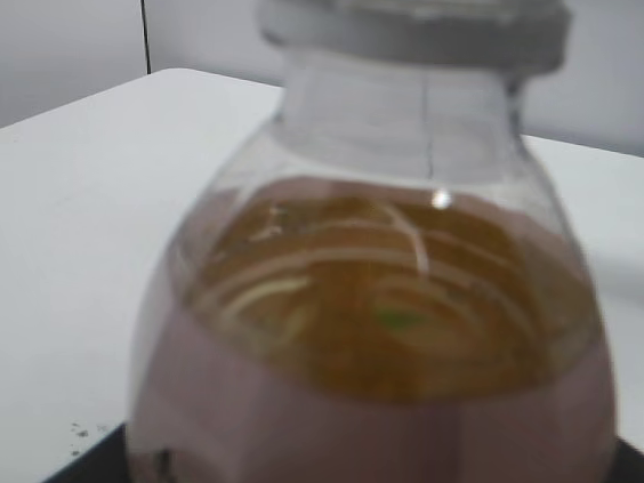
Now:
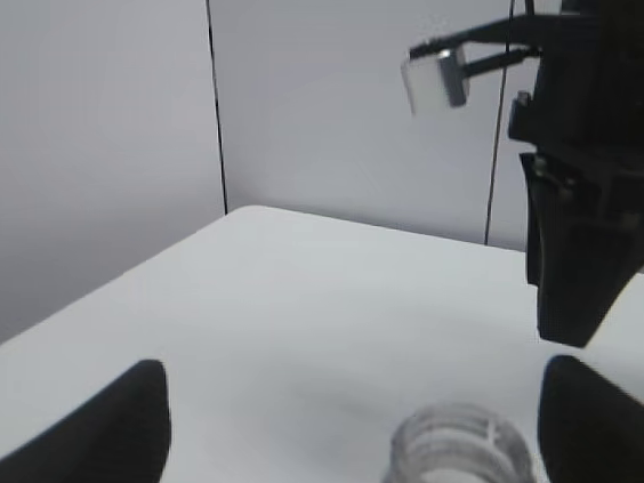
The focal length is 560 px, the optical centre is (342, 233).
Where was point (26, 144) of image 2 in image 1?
out of view
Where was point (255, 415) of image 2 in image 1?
[161, 260]
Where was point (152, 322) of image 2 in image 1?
[43, 168]
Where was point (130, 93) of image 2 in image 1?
out of view
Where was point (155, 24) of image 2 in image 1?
out of view
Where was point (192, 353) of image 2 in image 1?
[90, 199]
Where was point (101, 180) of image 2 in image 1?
out of view
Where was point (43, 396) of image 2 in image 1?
out of view
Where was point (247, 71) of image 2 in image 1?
out of view
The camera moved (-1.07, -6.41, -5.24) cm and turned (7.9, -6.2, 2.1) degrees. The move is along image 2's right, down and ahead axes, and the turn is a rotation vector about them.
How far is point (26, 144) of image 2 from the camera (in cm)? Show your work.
Same point in image 1: out of view, so can't triangulate
Depth by eye ≈ 59.1 cm
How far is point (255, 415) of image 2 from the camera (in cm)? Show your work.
Same point in image 1: (161, 260)
Lens distortion: small
Without the rotation = (161, 260) rotated by (-7.9, 6.2, -2.1) degrees = (226, 342)
Disparity in y = 342 - 415 = -73 px
Pixels from centre = 342 - 233 = 109 px
Depth = (focal length * move down - pixels from centre * move ahead) / disparity = (560 * (-6.41) - 109 * (-5.24)) / (-73) = (-3589.6 - (-571.16)) / (-73) = -3018.44 / (-73) = 41.3 cm
